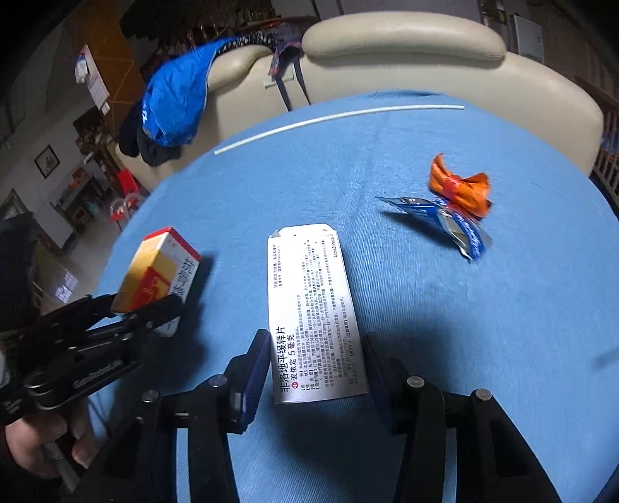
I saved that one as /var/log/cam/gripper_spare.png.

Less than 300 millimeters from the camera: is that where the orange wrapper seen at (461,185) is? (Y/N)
Y
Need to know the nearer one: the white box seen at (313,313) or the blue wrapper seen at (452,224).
the white box
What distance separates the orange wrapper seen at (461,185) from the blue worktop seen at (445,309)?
~110 millimeters
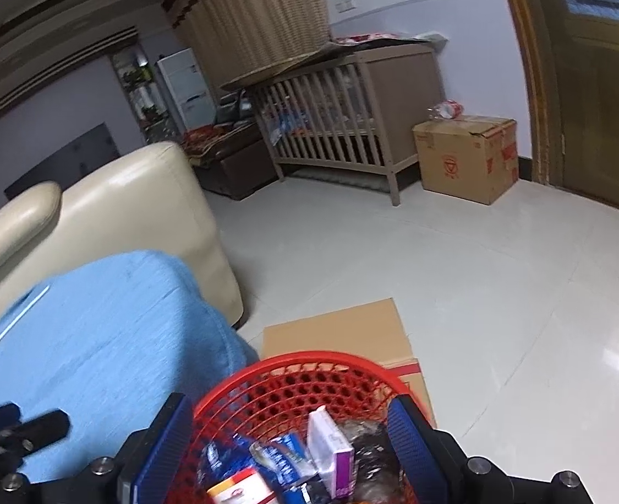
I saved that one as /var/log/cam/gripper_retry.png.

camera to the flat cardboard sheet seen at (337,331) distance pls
~515 millimeters
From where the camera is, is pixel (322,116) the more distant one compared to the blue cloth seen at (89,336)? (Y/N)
Y
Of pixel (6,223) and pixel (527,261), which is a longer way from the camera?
pixel (527,261)
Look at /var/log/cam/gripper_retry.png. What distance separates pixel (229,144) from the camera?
~2557 millimeters
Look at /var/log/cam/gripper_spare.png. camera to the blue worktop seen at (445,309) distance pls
~142 millimeters
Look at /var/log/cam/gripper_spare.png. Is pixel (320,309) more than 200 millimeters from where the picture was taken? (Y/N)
N
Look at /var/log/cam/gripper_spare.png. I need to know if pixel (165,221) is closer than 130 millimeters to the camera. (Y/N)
N
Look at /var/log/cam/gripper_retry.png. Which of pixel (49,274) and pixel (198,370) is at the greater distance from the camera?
pixel (49,274)
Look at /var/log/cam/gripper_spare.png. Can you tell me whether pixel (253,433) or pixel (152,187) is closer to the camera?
pixel (253,433)
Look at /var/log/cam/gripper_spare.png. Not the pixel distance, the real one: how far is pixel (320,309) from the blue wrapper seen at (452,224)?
~109 millimeters
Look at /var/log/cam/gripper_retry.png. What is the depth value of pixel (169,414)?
~89 millimeters
